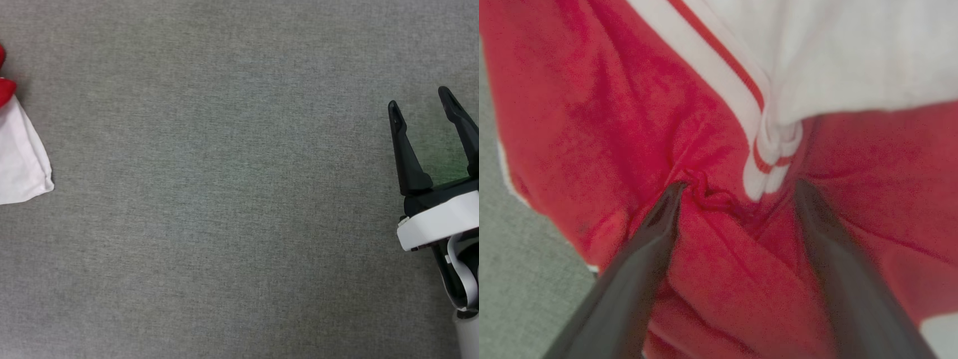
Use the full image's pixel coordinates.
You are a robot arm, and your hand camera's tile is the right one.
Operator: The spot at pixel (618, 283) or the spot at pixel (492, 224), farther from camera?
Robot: the spot at pixel (492, 224)
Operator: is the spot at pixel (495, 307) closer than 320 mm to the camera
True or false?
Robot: true
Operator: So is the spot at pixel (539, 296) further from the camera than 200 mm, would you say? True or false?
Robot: false
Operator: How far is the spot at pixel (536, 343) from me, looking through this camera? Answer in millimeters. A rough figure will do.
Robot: 138 mm
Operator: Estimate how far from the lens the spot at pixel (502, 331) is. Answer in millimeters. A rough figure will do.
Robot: 143 mm
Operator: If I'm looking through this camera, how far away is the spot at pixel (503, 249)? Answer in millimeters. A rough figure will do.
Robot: 134 mm
